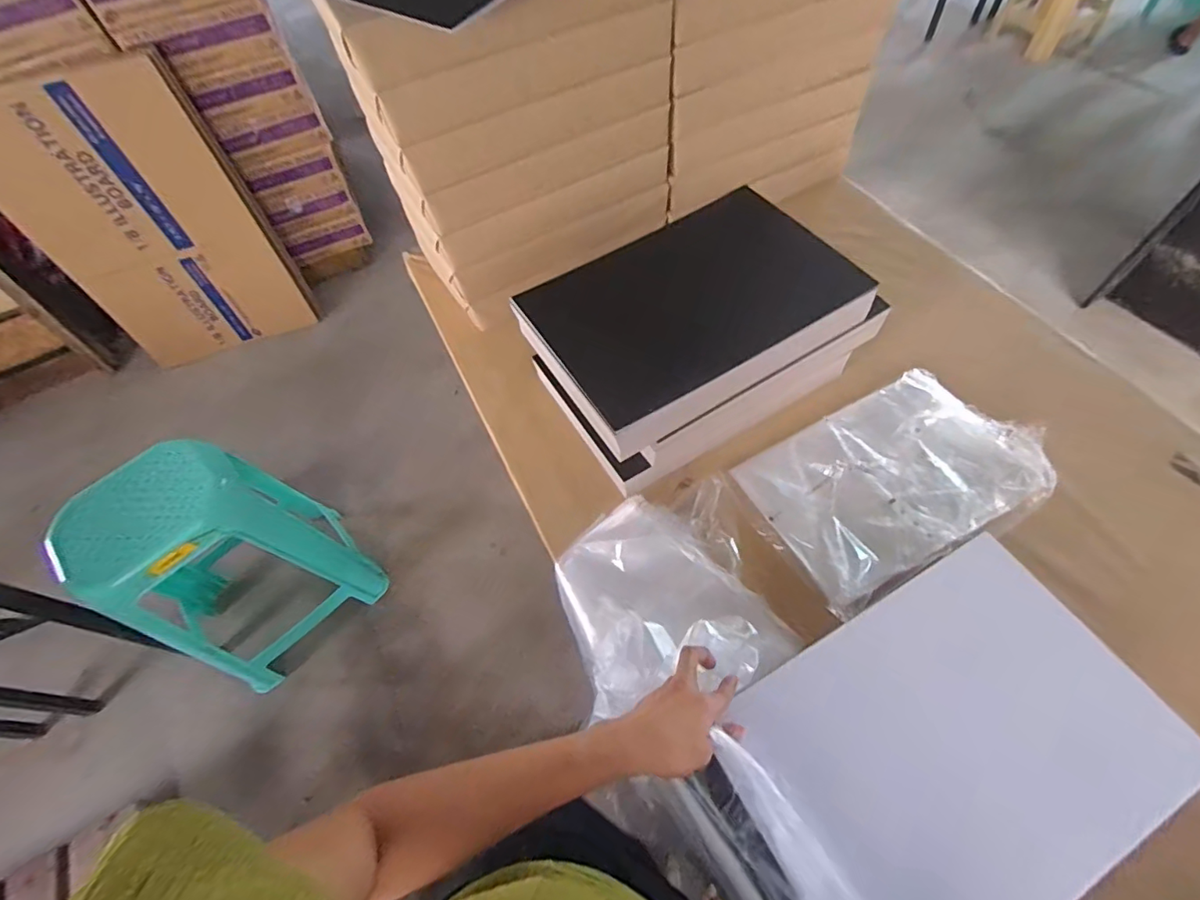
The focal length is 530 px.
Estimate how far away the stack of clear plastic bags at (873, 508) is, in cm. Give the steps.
Endpoints: (799, 564), (1038, 428)
Real size ≈ 34.7 cm
Size in the image = sqrt((1038 - 799)^2 + (564 - 428)^2) = 275 px
Distance = focal length * real size / size in the image = 530 * 34.7 / 275 = 66.9 cm
